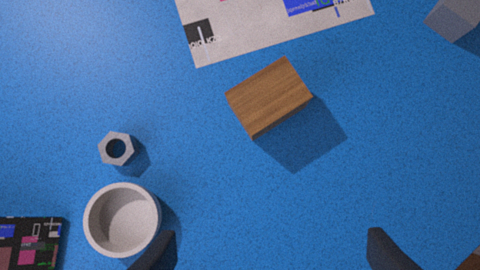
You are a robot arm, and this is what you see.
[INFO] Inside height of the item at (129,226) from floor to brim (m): 0.018
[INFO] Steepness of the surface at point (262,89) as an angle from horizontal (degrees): 0
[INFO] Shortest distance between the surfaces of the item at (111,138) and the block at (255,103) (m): 0.104
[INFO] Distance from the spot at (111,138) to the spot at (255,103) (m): 0.151
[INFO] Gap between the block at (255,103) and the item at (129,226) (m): 0.112
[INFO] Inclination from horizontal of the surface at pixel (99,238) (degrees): 84
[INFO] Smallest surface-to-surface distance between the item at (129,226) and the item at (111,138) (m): 0.017
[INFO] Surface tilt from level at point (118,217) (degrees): 0
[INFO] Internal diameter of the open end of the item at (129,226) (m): 0.061
